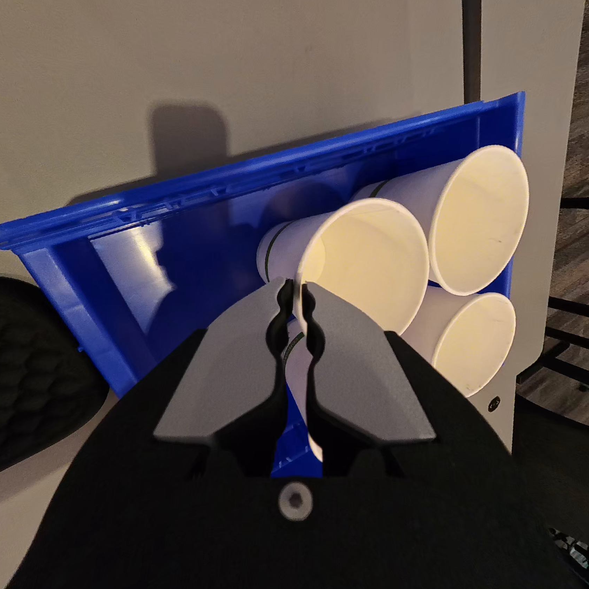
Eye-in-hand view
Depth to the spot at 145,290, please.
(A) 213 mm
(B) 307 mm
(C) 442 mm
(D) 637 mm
A
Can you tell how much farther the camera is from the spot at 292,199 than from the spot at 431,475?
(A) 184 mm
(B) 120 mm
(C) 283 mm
A
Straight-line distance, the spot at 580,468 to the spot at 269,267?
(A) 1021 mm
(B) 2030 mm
A
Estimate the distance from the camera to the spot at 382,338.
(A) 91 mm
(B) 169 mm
A
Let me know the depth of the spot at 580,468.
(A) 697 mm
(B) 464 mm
A
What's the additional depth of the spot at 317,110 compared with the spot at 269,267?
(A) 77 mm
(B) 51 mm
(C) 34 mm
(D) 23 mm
C
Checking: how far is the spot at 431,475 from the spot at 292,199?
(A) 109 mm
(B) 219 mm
B
